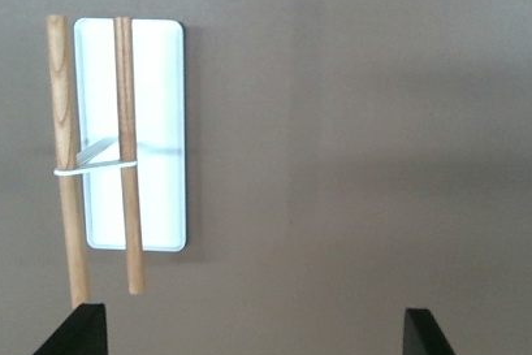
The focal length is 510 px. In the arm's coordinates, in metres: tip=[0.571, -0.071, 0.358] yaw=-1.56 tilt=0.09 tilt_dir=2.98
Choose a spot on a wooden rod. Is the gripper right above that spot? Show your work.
Wooden rod: at (59, 43)
Going straight down, the gripper lands at: (283, 144)
Error right in the image ≈ -0.163 m
Error up in the image ≈ 0.102 m
Image right, in the arm's axes = (cos(yaw), sin(yaw)) = (cos(-1.56), sin(-1.56)) = (0.011, -1.000)
Image up, in the arm's axes = (-sin(yaw), cos(yaw)) = (1.000, 0.011)
Move = error right × image right + error up × image up = -0.163 × (0.011, -1.000) + 0.102 × (1.000, 0.011) = (0.100, 0.164) m
Target = tip + move = (0.571, -0.071) + (0.100, 0.164) = (0.671, 0.093) m
Length of the move = √(0.100² + 0.164²) = 0.192 m
Lined up (within 0.02 m)? 0.192 ≥ 0.02, so no
